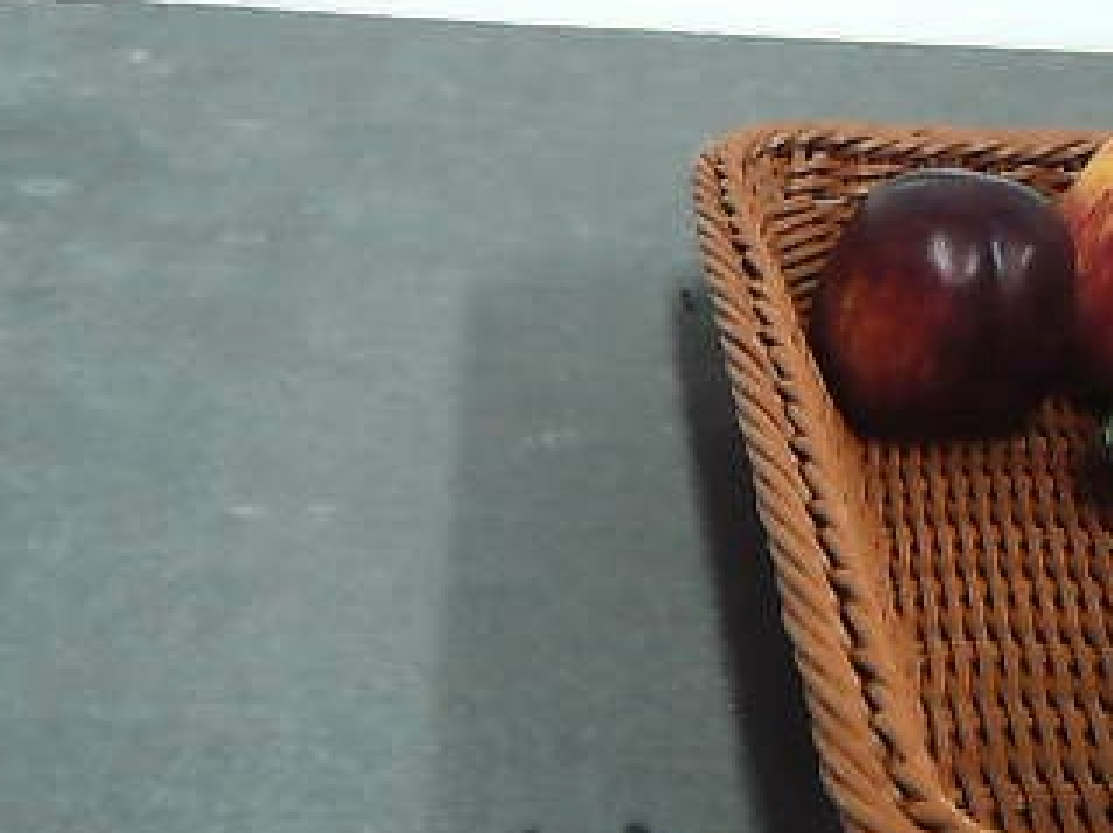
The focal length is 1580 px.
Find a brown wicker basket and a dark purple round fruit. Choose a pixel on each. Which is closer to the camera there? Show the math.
Brown wicker basket: at (1006, 649), depth ≈ 32.7 cm
Dark purple round fruit: at (946, 292), depth ≈ 36.5 cm
Compare the depths: 32.7 < 36.5
Answer: brown wicker basket
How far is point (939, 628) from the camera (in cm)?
33.3
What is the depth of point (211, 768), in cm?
29.7
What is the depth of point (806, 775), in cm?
30.6
